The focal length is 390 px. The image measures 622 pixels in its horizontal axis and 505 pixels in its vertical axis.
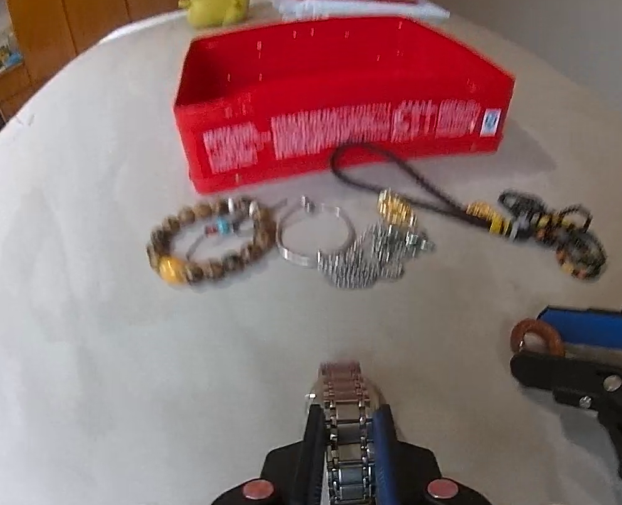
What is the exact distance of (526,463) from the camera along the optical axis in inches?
4.89

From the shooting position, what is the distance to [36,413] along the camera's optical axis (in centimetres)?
15.4

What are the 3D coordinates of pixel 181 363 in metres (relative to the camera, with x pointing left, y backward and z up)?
(0.063, -0.171, -0.051)

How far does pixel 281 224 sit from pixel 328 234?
0.030m

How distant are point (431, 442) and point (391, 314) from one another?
66 mm

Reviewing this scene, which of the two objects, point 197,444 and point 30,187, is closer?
point 197,444

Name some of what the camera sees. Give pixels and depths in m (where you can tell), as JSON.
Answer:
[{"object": "silver chain", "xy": [368, 260]}, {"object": "steel watch", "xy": [346, 455], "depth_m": 0.110}, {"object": "silver bangle", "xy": [315, 235]}, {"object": "wooden bead bracelet", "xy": [205, 242]}, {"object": "round white table", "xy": [36, 392], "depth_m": 0.163}, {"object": "open red tin box", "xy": [343, 123], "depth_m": 0.247}]

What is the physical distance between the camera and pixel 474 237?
0.715ft

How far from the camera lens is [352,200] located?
0.246 meters

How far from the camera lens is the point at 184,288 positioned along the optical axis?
8.02 inches

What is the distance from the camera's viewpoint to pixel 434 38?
347mm

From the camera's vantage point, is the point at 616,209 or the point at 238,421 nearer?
the point at 238,421

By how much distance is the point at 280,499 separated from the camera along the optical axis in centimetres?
7.0

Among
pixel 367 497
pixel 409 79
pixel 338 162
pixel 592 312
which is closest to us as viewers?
pixel 367 497

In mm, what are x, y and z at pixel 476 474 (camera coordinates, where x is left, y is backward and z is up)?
(-66, -125, -87)

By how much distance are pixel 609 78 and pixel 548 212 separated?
1126mm

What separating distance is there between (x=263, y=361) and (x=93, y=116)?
0.419 m

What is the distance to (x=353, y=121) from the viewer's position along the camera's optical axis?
24.8 centimetres
